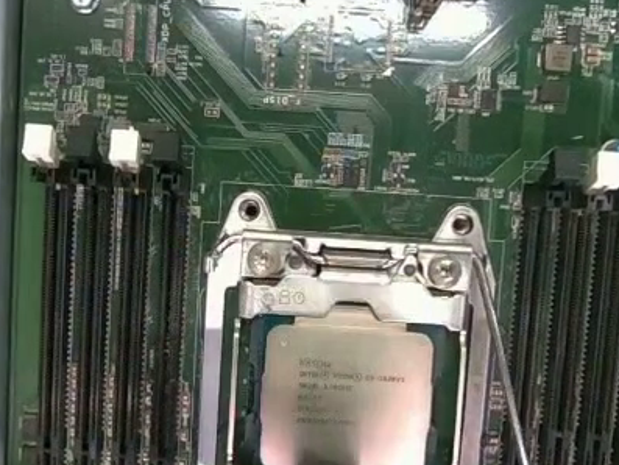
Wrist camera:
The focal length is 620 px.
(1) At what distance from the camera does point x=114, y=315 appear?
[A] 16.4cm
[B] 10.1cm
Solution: A
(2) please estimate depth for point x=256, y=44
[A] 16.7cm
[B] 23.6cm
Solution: A
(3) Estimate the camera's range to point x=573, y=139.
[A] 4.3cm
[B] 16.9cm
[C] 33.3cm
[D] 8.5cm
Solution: B
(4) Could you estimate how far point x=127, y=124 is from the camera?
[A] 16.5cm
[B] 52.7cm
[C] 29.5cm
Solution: A
